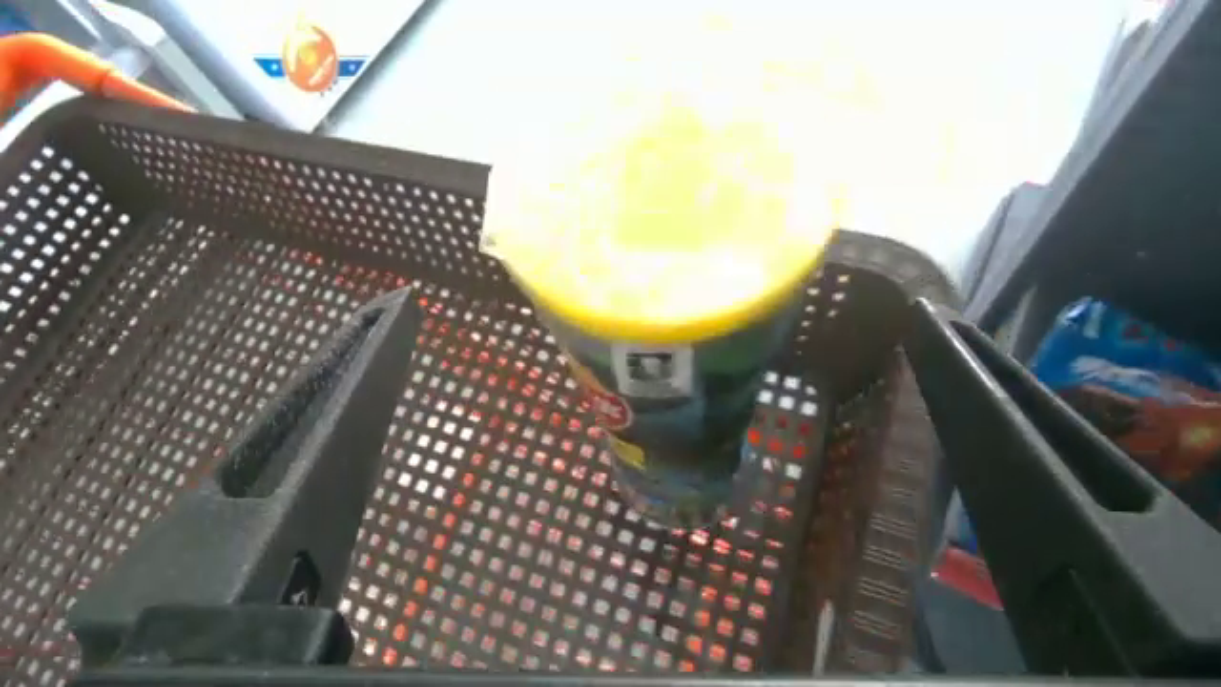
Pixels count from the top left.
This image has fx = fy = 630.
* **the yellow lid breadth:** 0.055 m
